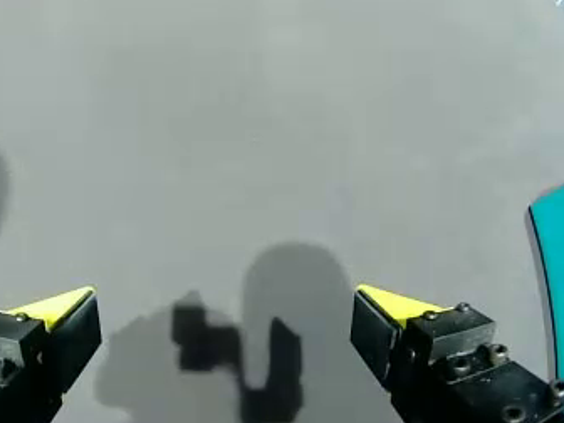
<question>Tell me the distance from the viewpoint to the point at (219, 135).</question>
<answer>0.27 m.</answer>
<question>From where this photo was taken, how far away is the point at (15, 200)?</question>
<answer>0.23 m.</answer>
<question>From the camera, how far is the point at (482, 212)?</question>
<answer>0.28 m.</answer>
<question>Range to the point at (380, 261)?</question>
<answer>0.26 m.</answer>
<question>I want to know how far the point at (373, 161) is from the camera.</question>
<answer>0.28 m.</answer>
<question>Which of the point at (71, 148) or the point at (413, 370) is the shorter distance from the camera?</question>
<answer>The point at (413, 370).</answer>
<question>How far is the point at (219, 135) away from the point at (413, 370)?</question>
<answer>0.23 m.</answer>
